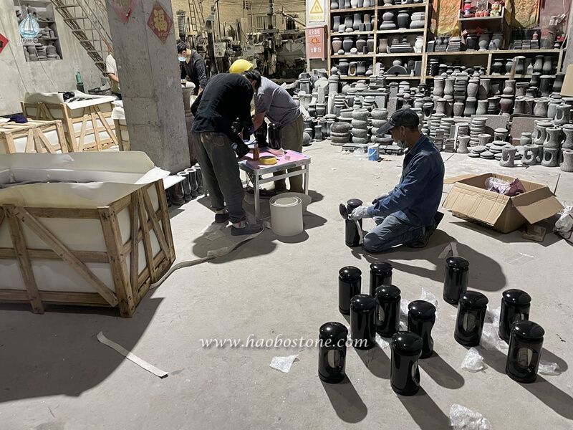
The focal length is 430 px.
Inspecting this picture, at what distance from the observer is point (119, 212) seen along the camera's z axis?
9.83 ft

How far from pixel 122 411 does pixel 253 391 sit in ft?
2.39

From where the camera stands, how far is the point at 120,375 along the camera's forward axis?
2.63 metres

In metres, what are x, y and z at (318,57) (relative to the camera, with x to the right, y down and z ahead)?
(0.85, -4.19, 11.41)

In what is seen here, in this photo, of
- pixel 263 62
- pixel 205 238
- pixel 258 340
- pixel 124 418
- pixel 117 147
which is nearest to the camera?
pixel 124 418

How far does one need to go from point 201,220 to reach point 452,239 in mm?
2732

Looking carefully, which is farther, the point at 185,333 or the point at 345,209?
the point at 345,209

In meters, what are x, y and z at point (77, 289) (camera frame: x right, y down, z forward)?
(-1.53, 0.55, 3.14)

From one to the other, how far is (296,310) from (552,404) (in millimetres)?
1657

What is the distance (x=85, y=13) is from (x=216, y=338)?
13303 millimetres

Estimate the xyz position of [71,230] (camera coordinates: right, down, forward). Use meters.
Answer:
(-1.48, 0.11, 2.96)

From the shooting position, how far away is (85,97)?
8422 mm

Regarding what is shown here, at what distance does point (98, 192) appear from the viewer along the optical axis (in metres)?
2.88

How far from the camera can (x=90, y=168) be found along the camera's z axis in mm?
3473

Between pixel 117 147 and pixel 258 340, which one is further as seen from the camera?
pixel 117 147

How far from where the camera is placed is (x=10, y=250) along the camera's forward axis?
3.06 meters

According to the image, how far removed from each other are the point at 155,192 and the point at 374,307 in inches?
78.9

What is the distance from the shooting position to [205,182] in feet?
16.2

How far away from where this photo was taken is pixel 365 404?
2.36 m

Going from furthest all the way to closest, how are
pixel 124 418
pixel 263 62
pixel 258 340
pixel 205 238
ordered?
1. pixel 263 62
2. pixel 205 238
3. pixel 258 340
4. pixel 124 418

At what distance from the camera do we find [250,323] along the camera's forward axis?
3074 mm

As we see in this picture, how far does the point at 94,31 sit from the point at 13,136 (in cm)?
951

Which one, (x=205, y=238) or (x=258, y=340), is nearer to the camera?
(x=258, y=340)
